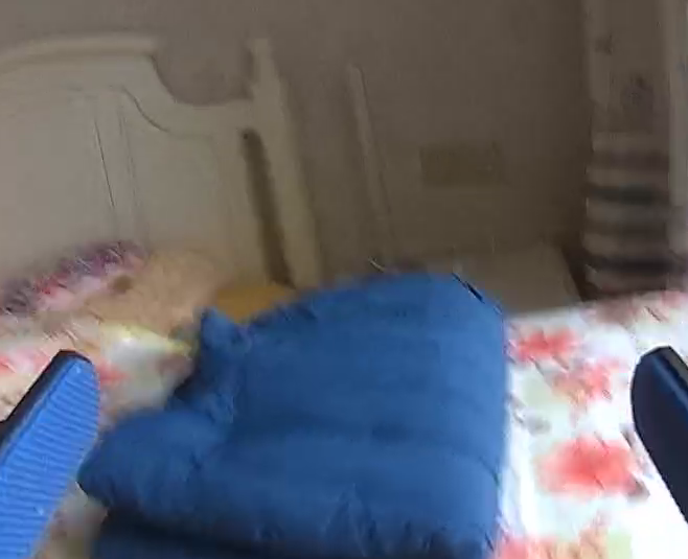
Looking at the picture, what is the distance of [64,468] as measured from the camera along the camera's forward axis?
0.346ft

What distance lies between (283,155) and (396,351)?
101.7 centimetres

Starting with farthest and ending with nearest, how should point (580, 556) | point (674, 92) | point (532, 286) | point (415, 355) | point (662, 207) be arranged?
1. point (532, 286)
2. point (662, 207)
3. point (674, 92)
4. point (415, 355)
5. point (580, 556)

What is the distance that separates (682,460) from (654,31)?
1.028m

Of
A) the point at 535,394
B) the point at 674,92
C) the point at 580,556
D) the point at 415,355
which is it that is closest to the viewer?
the point at 580,556

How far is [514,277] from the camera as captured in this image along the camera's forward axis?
4.152 feet

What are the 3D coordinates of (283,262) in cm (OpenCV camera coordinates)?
(-14.0, -3.8, 151.2)

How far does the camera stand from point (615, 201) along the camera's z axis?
1.050 meters

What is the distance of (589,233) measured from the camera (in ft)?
3.696

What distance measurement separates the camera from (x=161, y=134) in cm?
147.3

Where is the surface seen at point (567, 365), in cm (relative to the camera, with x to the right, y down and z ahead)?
(21.5, 8.8, 60.1)

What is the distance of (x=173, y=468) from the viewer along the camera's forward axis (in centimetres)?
37.1

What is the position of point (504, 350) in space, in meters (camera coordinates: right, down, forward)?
(0.134, 0.062, 0.535)

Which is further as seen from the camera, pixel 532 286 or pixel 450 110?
pixel 450 110

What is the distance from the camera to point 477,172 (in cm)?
139.3

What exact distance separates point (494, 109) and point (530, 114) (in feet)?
0.268

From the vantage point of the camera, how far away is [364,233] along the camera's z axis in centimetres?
148.3

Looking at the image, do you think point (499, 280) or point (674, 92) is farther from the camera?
point (499, 280)

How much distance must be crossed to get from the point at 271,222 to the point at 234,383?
1051 mm

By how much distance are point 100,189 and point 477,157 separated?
0.930 m

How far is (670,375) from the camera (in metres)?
0.102

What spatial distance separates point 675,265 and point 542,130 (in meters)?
0.703

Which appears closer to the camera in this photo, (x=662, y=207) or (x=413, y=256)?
(x=662, y=207)
